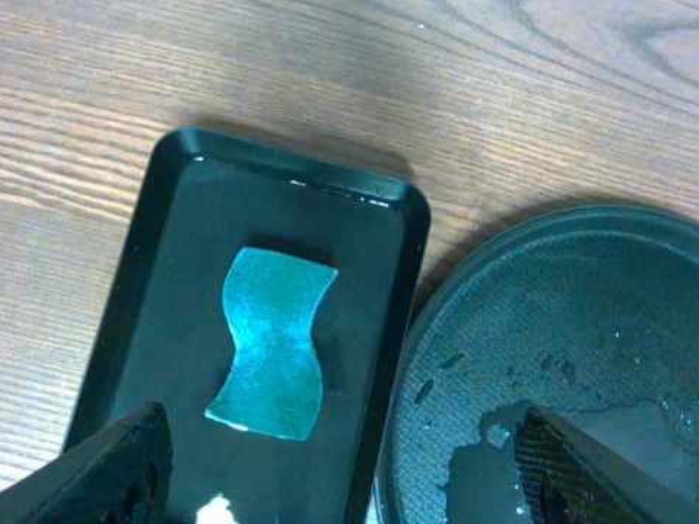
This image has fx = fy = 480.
Which way is the green sponge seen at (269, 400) from the gripper, left or right?
Answer: Left.
Along the gripper's pointing direction, would the green sponge lie beyond a 200 mm advance?
Answer: No.
